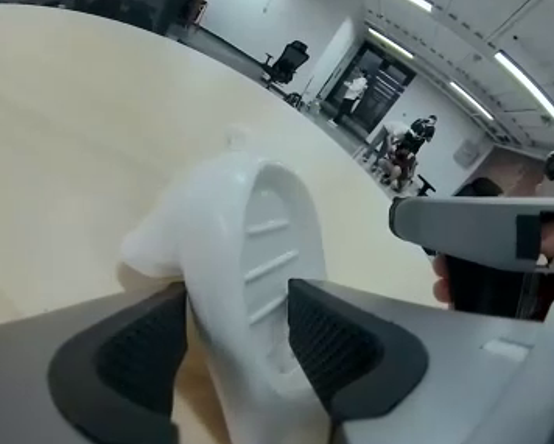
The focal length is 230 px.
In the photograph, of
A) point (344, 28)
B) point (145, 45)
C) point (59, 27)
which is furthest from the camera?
point (344, 28)

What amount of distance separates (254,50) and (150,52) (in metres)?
5.612

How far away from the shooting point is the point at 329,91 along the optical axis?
17.343 ft

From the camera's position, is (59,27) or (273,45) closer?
(59,27)

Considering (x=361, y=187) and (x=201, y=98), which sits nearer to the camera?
(x=201, y=98)

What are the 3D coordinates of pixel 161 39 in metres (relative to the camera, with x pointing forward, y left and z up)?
(0.486, 0.323, 0.519)

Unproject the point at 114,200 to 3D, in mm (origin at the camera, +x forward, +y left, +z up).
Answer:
(147, 119, 12)

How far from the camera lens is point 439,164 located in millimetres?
5592

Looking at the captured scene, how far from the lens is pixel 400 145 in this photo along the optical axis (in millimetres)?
4276

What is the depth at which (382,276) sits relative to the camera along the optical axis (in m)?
0.300

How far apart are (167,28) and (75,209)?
1.096 m

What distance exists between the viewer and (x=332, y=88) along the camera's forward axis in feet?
17.190

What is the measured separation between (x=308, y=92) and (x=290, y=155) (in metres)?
5.361

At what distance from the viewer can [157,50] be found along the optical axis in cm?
41.2

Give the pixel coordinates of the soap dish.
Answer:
(251, 259)

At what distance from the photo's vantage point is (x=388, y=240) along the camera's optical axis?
0.387m

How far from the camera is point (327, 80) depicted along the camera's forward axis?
512.7 centimetres

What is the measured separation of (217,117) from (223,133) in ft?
0.161
